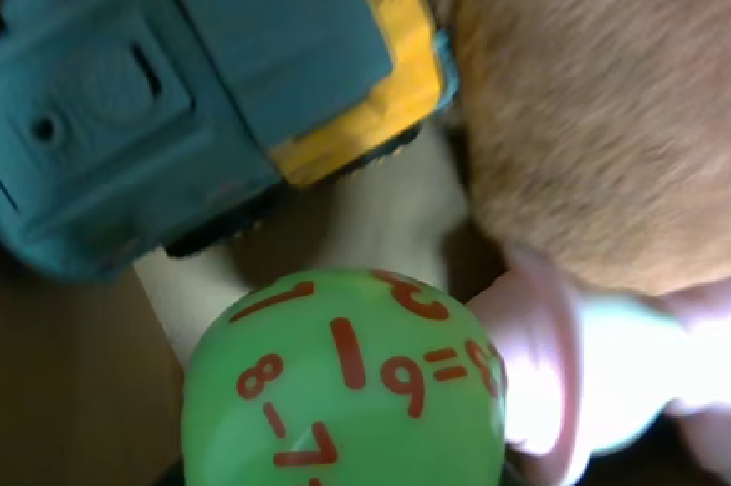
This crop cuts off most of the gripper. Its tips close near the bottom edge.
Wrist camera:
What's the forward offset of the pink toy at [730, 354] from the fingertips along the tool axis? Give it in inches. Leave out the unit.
1.3

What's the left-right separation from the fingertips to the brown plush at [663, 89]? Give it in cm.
right: 5.2

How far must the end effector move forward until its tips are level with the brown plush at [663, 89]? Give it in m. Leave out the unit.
0.015

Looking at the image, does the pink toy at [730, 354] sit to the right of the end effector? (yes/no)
yes

